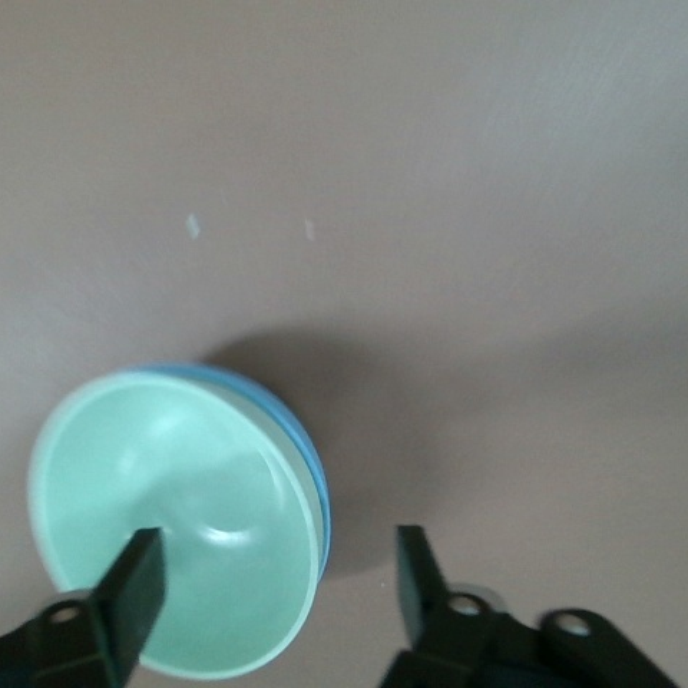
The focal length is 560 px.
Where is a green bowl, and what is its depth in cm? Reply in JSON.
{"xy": [145, 450], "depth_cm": 23.5}
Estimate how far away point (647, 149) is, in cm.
22.0
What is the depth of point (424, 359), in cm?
25.3
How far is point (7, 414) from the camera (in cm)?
28.7
